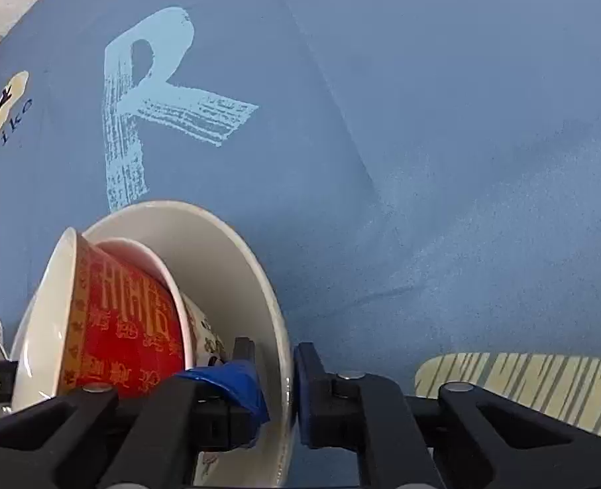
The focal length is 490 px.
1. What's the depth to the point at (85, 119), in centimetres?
36.6 centimetres.
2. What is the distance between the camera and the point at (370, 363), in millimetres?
The camera is 181 millimetres from the point at (370, 363).
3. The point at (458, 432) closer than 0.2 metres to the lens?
Yes
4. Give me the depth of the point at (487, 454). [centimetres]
I'd say 6.8 centimetres.
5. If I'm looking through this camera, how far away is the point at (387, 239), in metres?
Looks like 0.196 metres.
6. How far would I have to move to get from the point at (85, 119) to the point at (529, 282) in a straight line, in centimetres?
roughly 34.7 centimetres
